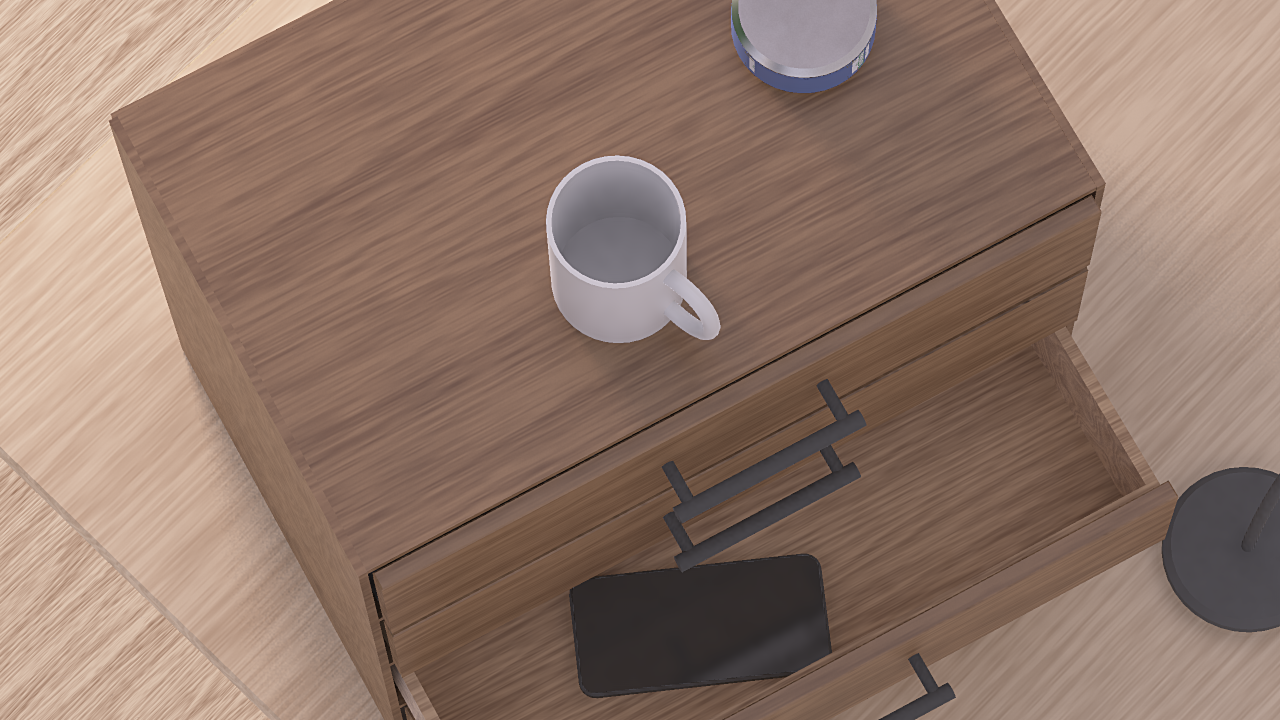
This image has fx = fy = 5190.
<question>Is pixel [726, 707] less than 500 centimeters from the camera? (Y/N)</question>
<answer>Y</answer>
<question>Is pixel [751, 712] less than 180 centimeters from the camera? (Y/N)</question>
<answer>N</answer>
<question>Is the mug located at [622, 253] less than 700 centimeters from the camera? (Y/N)</question>
<answer>Y</answer>
